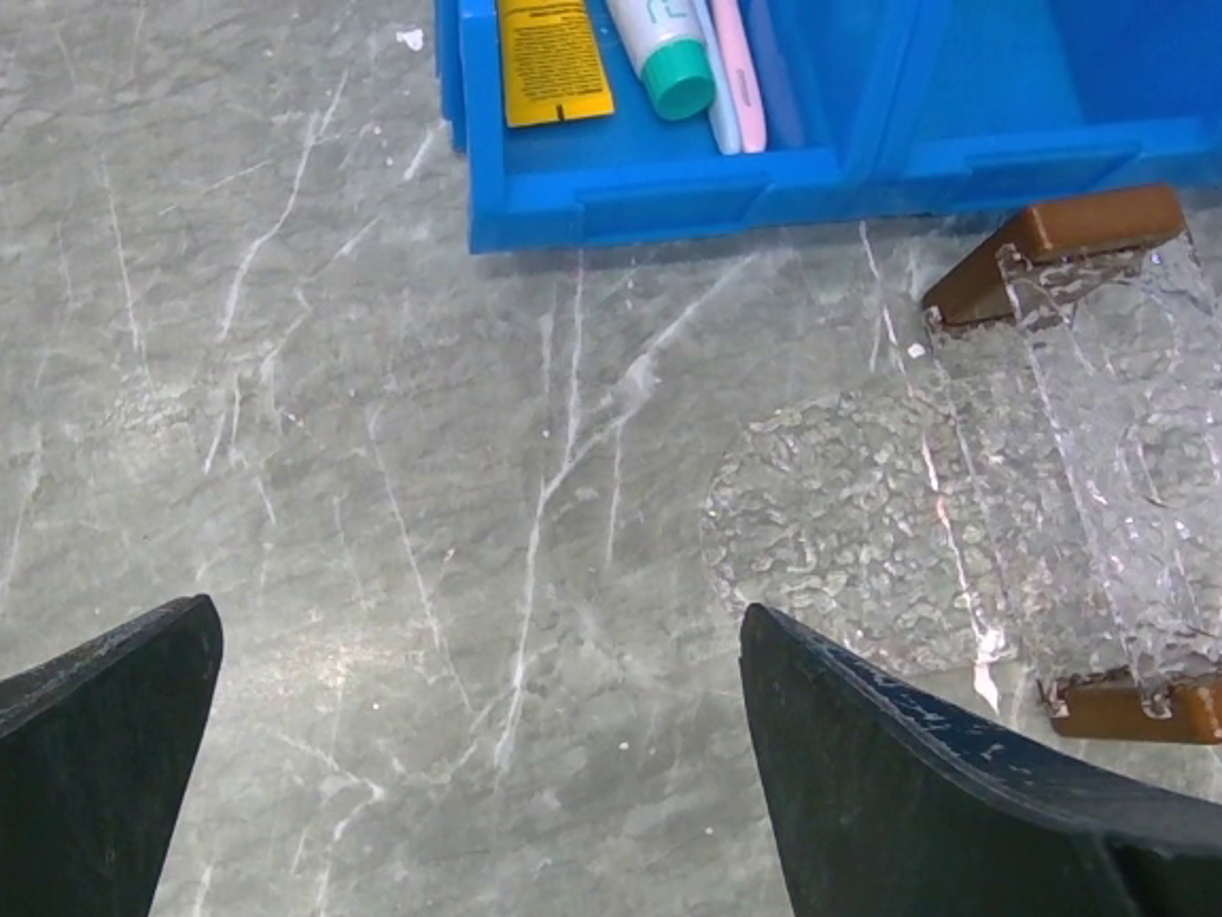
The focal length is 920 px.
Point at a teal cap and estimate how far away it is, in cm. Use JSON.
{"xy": [675, 75], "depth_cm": 37.4}
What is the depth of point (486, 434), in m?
0.370
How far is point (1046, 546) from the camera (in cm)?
37.7
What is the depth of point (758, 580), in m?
0.365
